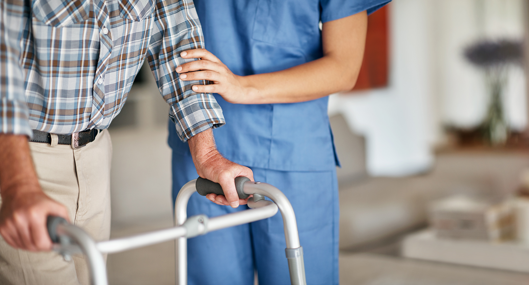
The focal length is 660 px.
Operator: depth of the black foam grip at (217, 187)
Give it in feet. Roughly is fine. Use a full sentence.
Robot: The range from the camera to the black foam grip at (217, 187) is 4 ft.
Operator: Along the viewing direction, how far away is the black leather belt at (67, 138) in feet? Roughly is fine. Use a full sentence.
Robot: The black leather belt at (67, 138) is at a depth of 5 ft.
